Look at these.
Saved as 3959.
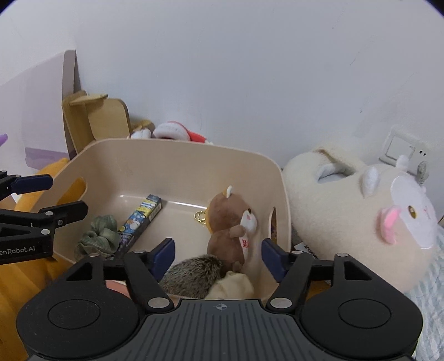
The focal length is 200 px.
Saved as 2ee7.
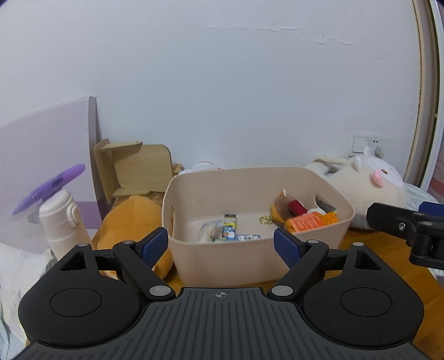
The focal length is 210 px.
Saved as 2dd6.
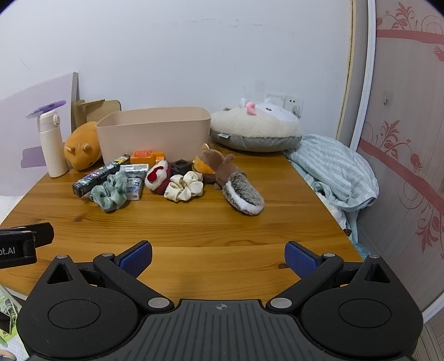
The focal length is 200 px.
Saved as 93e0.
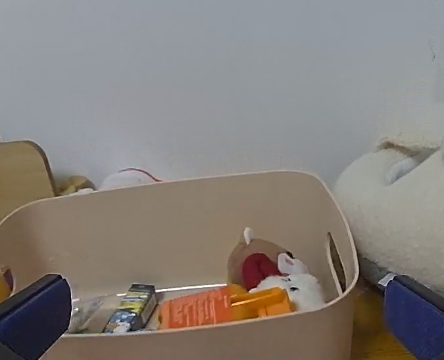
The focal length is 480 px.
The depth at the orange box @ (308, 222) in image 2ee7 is 11.1 in.
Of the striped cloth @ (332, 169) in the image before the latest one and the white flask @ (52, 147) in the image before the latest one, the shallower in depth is the white flask.
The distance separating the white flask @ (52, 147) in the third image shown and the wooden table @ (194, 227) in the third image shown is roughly 16.7 in.
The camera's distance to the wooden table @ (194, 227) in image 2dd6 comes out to 12.9 in.
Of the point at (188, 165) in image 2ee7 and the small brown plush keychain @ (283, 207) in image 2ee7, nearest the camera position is the small brown plush keychain @ (283, 207) in image 2ee7.
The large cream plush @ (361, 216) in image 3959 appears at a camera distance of 7.6 in.
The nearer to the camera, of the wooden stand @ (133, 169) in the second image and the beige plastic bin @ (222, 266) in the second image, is the beige plastic bin.
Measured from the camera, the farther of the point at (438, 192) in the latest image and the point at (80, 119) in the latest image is the point at (80, 119) in the latest image.
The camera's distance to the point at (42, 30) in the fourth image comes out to 22.5 in.
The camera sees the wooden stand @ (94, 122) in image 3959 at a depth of 17.5 in.
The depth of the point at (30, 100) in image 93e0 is 23.8 in.
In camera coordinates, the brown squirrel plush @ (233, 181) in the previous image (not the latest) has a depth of 14.7 in.
